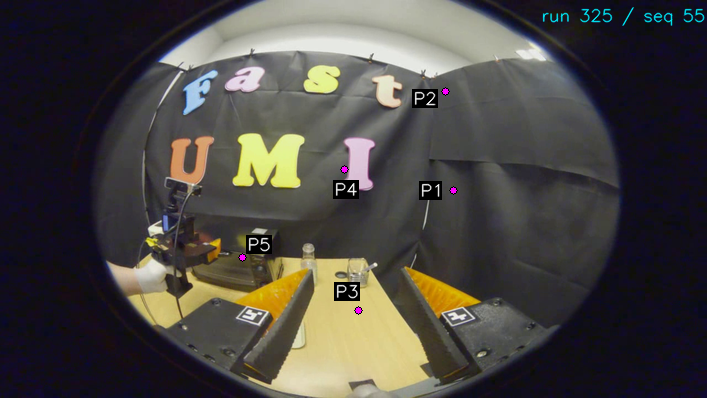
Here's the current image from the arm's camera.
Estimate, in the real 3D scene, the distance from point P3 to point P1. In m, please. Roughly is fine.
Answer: 0.79m.
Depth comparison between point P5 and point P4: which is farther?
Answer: Point P4.
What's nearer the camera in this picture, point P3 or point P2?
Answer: Point P3.
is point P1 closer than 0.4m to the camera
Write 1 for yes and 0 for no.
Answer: 0
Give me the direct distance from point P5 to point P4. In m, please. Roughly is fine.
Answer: 0.65m.
